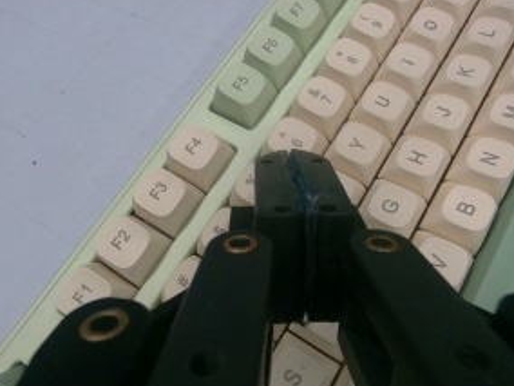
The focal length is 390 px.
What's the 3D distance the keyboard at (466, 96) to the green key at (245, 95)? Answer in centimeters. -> It comes to 7.4 centimeters.
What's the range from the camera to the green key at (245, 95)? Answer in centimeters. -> It's roughly 13.6 centimeters from the lens.
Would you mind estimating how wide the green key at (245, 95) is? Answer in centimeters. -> I'd estimate 1.8 centimeters.
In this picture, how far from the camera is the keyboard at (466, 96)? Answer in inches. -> Roughly 5.1 inches.
